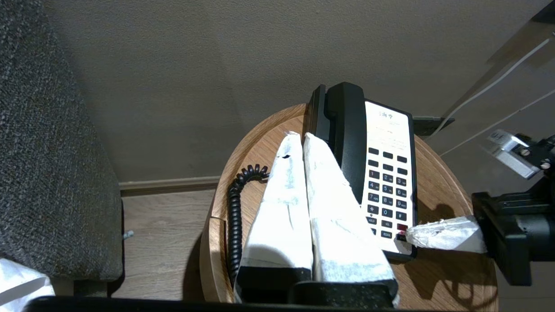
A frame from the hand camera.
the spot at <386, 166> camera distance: 385 millimeters
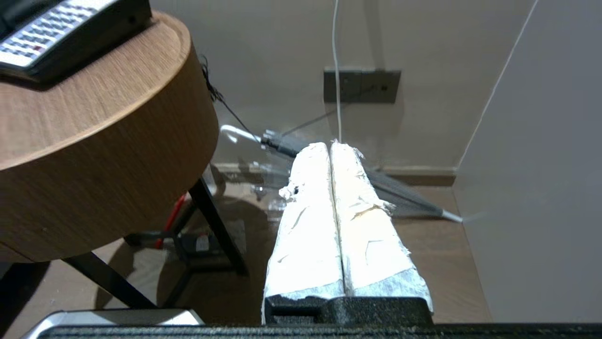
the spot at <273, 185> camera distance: 872 millimeters
